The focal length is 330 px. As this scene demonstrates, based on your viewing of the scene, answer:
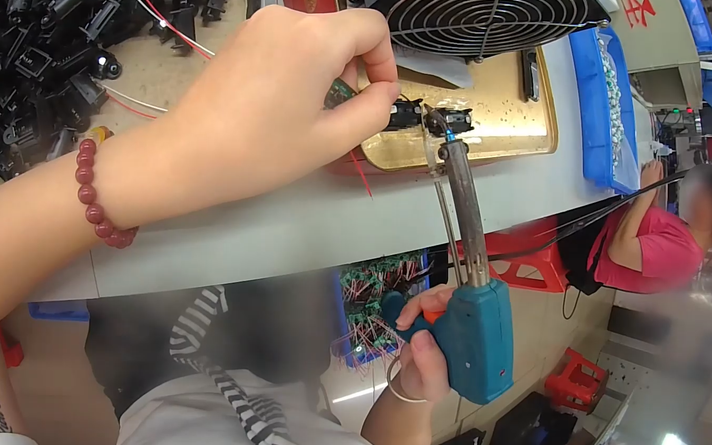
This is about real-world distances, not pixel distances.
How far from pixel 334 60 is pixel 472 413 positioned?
7.162ft

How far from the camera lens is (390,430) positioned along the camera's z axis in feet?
0.998

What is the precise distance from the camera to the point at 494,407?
6.084 feet

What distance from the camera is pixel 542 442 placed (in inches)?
75.76

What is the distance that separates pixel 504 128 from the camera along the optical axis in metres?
0.238

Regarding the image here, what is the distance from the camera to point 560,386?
2.172 meters

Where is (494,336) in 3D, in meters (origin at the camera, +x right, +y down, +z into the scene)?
(0.080, 0.064, 0.165)

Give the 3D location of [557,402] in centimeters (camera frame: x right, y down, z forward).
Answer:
(189.1, 161.6, 218.8)

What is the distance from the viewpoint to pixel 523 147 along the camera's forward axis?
252 millimetres

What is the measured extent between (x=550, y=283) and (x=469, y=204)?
3.796 ft

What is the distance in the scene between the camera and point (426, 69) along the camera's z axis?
187 millimetres

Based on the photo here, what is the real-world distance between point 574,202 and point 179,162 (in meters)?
0.518

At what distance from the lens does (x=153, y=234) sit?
182 millimetres

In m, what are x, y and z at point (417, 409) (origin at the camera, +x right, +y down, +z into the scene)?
(0.073, 0.204, 0.309)

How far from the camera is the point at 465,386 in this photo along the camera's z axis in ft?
0.608

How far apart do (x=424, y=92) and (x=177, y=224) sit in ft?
0.601
